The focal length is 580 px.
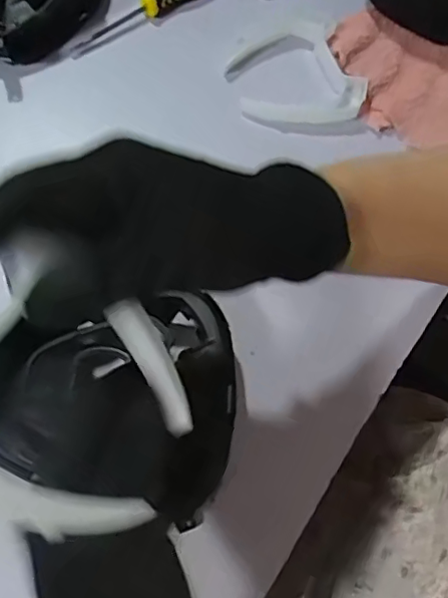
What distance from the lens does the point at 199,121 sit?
54.7cm

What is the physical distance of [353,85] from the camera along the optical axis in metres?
0.460

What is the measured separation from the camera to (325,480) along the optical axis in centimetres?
35.2

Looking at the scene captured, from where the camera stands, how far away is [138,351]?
0.787 ft

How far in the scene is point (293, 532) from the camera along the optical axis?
13.27 inches

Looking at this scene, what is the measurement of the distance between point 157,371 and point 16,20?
1.135 feet

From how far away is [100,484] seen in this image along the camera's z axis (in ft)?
1.055

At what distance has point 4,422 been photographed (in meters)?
0.312

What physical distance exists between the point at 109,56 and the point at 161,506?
0.390m

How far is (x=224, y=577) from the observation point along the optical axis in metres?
0.315

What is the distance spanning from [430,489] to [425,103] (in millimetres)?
298

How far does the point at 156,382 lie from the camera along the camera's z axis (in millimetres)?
239

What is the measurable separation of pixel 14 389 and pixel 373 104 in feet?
1.118

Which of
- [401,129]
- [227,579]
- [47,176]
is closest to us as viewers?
[47,176]

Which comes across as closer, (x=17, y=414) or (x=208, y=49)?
(x=17, y=414)

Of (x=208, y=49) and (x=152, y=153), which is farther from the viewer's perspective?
(x=208, y=49)

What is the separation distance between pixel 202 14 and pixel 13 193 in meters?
0.364

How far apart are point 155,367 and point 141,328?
17 mm

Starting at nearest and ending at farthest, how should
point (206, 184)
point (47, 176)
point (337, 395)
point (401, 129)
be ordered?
point (47, 176) < point (206, 184) < point (337, 395) < point (401, 129)

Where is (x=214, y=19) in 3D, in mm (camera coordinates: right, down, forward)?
(-8, -247, 505)

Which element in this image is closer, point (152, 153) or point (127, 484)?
point (152, 153)

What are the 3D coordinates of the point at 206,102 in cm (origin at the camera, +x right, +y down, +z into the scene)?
(-1.6, -18.3, 53.5)

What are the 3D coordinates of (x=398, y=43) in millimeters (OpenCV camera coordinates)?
(146, -213, 478)
